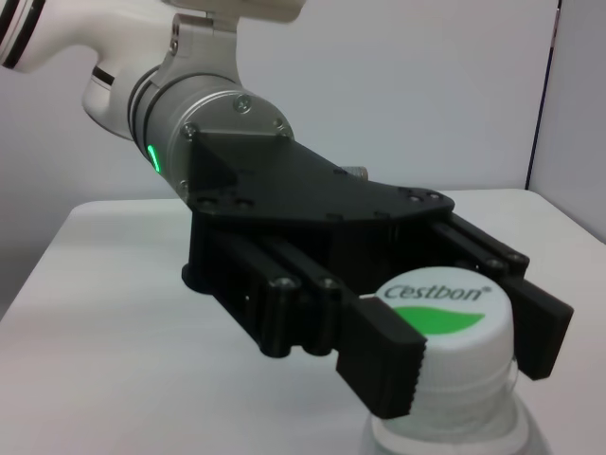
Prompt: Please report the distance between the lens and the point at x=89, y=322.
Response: around 482 millimetres

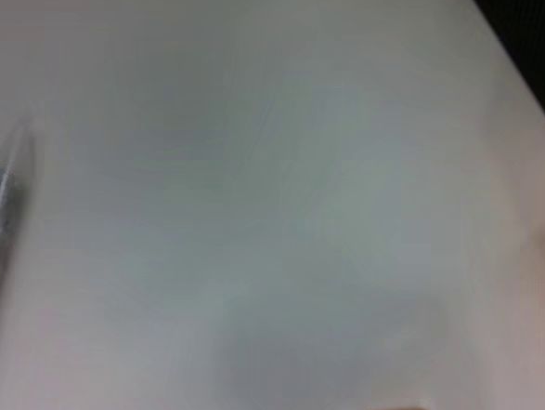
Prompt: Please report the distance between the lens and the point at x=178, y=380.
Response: around 195 millimetres

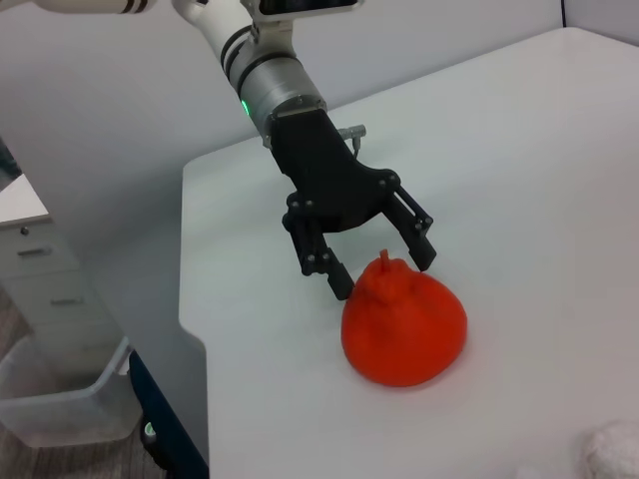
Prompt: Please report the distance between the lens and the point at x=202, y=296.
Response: around 561 millimetres

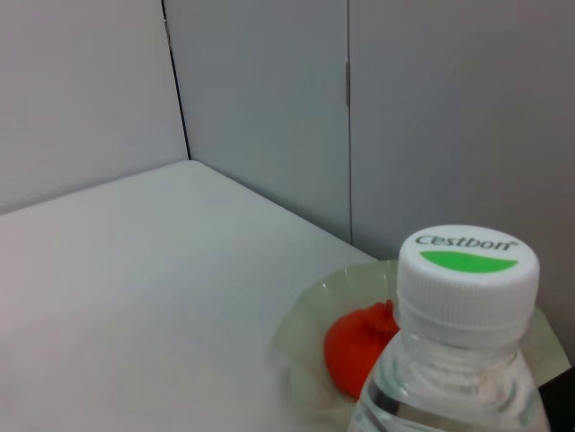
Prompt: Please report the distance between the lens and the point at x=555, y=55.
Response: around 408 millimetres

